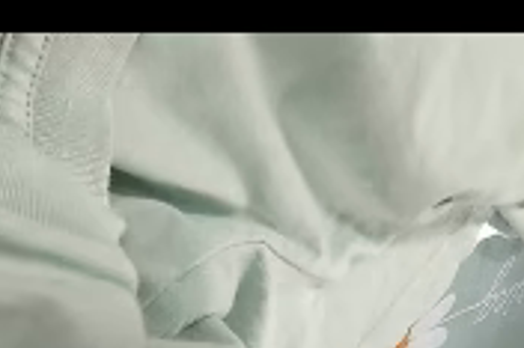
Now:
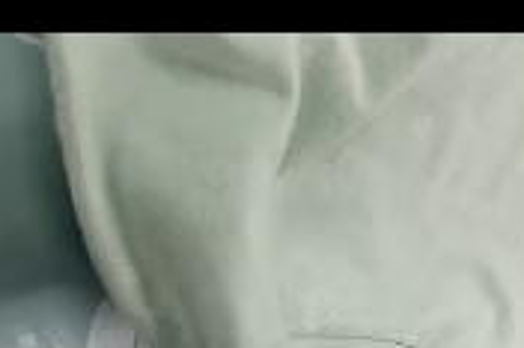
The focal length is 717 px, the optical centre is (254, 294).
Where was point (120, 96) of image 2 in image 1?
out of view
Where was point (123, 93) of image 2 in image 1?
out of view
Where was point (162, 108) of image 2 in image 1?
out of view
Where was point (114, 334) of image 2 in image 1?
out of view
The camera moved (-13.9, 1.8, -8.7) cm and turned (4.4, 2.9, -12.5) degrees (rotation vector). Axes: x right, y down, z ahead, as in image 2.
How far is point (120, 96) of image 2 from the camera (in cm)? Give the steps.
In image 1: out of view, so can't triangulate
Depth by eye ≈ 14.5 cm
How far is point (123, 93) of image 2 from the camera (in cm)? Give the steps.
In image 1: out of view, so can't triangulate
Depth by eye ≈ 14.5 cm
